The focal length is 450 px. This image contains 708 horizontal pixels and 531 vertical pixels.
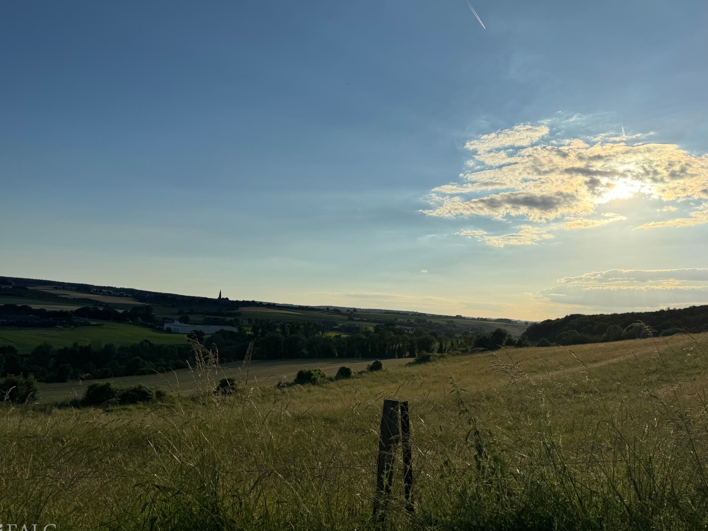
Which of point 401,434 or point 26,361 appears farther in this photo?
point 26,361

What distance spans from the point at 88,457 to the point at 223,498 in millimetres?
3516

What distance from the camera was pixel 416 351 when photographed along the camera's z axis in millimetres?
69447

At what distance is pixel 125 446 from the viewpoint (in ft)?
29.5

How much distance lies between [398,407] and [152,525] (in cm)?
212

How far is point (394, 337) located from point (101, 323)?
48.2m

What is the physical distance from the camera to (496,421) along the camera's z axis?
6.30m

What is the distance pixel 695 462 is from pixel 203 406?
4763mm

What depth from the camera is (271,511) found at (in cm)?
367

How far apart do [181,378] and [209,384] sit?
42976 mm

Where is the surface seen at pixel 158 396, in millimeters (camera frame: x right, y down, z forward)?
(-10264, 6918, 23697)

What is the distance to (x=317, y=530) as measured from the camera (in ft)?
10.9

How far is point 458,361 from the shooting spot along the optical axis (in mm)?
45715

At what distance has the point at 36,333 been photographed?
209ft

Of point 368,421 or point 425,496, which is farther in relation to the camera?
point 368,421

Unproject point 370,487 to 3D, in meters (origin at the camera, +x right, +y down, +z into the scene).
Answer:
(0.16, 2.08, 4.15)

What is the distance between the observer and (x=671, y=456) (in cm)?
372

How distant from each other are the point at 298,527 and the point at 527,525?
169 centimetres

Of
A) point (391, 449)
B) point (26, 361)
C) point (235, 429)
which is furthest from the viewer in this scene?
point (26, 361)

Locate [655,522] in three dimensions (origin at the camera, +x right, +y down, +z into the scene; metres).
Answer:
(2.03, 1.73, 2.96)

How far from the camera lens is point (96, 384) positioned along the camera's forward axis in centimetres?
2568

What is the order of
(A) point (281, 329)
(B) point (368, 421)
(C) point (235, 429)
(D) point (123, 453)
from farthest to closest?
(A) point (281, 329)
(B) point (368, 421)
(D) point (123, 453)
(C) point (235, 429)

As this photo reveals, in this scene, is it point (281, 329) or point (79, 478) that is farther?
point (281, 329)
